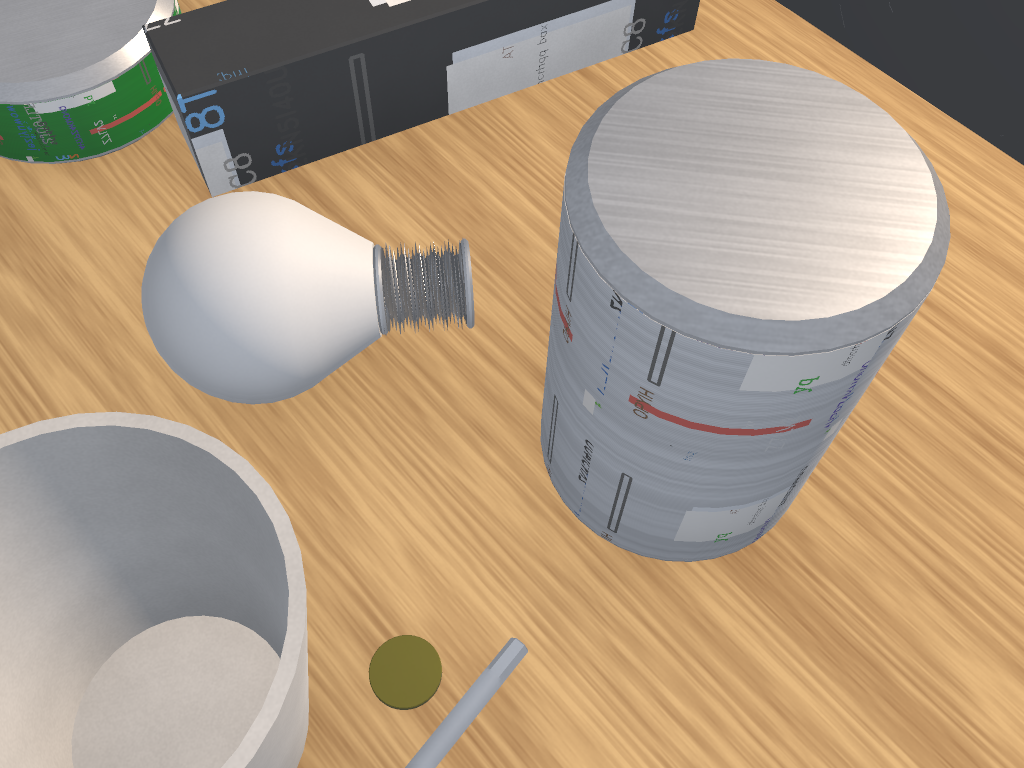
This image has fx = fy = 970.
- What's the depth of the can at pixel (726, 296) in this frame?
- About 6.7 inches from the camera.
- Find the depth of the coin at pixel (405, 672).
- I'd say 9.5 inches.
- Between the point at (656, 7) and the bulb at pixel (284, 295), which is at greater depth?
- It would be the point at (656, 7).
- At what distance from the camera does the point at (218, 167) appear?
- About 12.3 inches from the camera.
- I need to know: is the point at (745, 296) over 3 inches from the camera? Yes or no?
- yes
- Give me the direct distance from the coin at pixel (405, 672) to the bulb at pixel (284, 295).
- Roughly 3.9 inches in a straight line.
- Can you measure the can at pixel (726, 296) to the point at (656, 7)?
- Straight line: 8.6 inches.
